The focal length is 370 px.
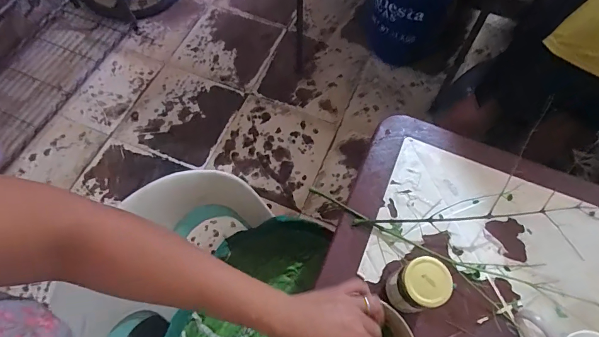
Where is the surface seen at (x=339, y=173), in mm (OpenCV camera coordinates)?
(153, 18, 1397)

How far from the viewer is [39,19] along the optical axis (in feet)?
5.452

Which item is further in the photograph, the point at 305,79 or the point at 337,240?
the point at 305,79

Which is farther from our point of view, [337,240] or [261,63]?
[261,63]

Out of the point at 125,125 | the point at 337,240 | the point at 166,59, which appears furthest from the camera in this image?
the point at 166,59

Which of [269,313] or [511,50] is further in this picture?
[511,50]

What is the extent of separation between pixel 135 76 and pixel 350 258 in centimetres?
142.3

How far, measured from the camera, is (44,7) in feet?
5.451

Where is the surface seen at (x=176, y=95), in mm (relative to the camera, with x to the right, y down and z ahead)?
(-517, -305, 1571)

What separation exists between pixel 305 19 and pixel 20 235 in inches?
65.44

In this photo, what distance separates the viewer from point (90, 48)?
1.693 m

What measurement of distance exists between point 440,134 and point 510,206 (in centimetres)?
16.4

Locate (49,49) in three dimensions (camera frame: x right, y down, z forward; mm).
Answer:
(-1101, -523, 1663)

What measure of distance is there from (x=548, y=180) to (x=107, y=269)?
65.2 centimetres

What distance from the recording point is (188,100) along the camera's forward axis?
1563 millimetres

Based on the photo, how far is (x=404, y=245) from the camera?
0.577 metres

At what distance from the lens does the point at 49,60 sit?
5.431ft

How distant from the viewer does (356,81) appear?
157.8 centimetres

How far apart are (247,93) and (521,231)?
1200 millimetres

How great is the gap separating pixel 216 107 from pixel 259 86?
0.655 ft

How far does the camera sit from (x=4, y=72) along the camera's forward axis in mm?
1663

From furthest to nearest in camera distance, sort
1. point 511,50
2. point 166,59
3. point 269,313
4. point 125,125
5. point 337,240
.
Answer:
point 166,59 > point 125,125 > point 511,50 > point 337,240 > point 269,313

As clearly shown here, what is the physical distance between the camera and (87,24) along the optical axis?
1771mm
